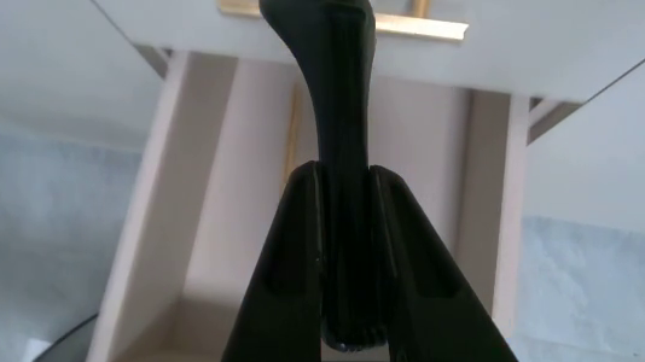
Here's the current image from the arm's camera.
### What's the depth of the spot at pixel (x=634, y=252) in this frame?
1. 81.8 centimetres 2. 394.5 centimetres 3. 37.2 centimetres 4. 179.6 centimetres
1

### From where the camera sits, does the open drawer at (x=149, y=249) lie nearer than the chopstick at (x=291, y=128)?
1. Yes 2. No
1

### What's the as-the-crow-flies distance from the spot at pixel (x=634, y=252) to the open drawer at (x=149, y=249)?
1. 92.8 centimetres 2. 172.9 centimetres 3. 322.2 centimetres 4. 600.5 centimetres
1

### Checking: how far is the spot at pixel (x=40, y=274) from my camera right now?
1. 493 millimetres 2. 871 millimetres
2

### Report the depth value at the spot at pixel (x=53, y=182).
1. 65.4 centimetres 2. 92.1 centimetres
2

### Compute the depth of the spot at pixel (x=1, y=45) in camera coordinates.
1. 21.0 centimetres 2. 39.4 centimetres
2

